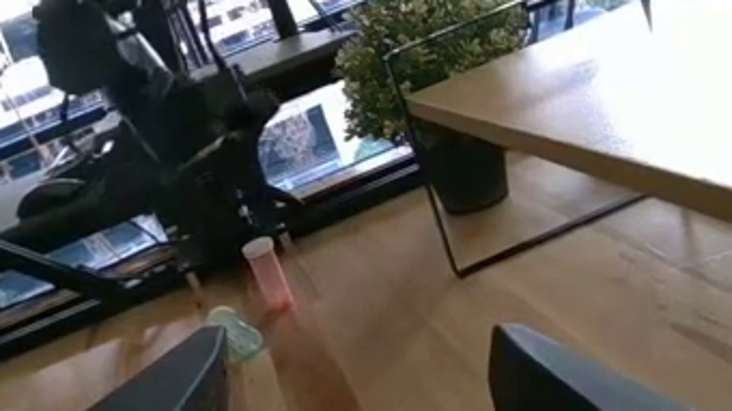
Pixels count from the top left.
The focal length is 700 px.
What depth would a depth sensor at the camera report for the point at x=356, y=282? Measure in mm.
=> 591 mm.
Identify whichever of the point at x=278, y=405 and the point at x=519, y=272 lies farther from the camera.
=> The point at x=519, y=272.
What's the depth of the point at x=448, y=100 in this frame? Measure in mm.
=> 448 mm.
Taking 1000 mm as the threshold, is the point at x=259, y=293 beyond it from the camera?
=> No.
